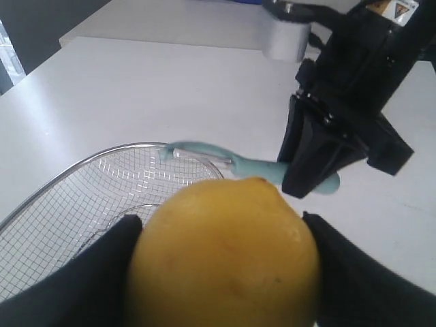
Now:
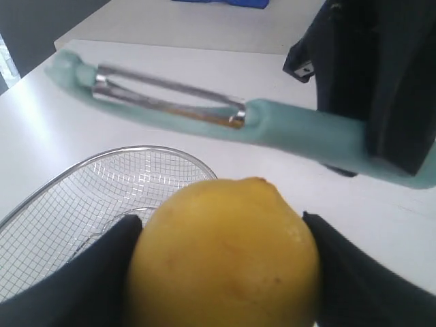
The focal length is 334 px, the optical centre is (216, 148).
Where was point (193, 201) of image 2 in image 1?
moved
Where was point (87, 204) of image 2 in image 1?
[92, 201]
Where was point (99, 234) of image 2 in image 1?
[104, 230]
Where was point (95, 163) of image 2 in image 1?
[100, 160]
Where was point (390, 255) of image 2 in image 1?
[395, 253]
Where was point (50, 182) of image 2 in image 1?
[56, 178]
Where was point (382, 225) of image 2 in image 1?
[387, 223]
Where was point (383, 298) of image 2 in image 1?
on the gripper
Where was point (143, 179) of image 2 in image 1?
[148, 176]
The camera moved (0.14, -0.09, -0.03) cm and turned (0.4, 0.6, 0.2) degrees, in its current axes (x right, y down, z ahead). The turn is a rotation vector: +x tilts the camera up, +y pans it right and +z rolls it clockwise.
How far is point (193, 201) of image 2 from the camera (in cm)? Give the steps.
Match in image 1: it moved, so can't triangulate
Depth by eye: about 9.3 cm
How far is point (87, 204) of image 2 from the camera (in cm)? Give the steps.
Match in image 1: (92, 201)
Lens distortion: small
With the camera's turn undone = (92, 201) rotated by (-0.4, -0.6, -0.2) degrees = (88, 204)
Disparity in x = 88 - 87 = 1 px, too small to triangulate
Depth by eye: about 36.2 cm
